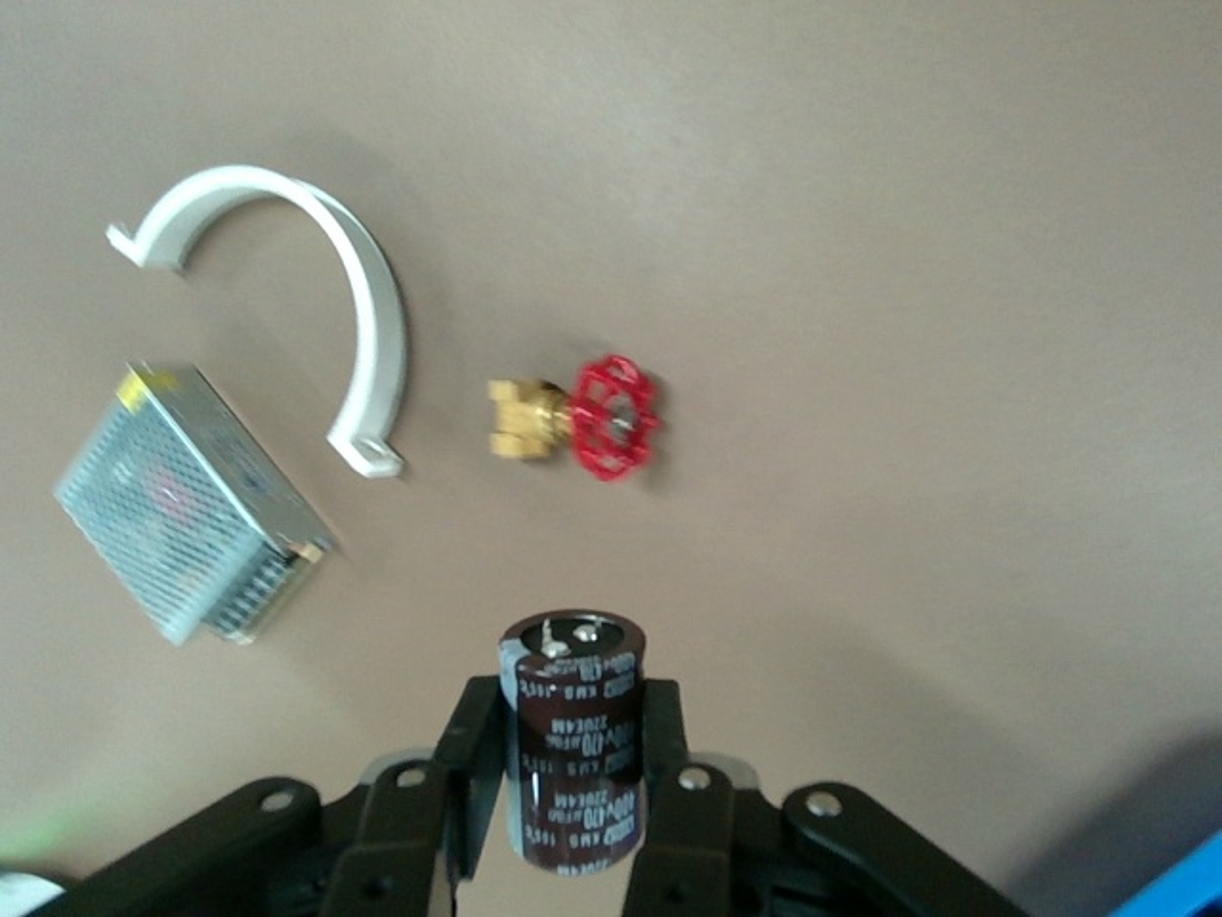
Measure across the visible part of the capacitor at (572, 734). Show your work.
Actual size ≈ 5.4 cm
Edges: (571, 610), (574, 875)
Apparent size = √((574 − 571)² + (875 − 610)²) = 265 px
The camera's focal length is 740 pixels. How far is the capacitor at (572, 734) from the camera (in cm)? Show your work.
Depth = focal length × actual size / apparent size = 740 × 5.4 / 265 = 15.1 cm
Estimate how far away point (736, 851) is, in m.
0.106
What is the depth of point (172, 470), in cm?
38.0
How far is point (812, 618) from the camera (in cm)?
32.1
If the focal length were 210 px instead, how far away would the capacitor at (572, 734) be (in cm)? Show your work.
Depth = focal length × actual size / apparent size = 210 × 5.4 / 265 = 4.3 cm
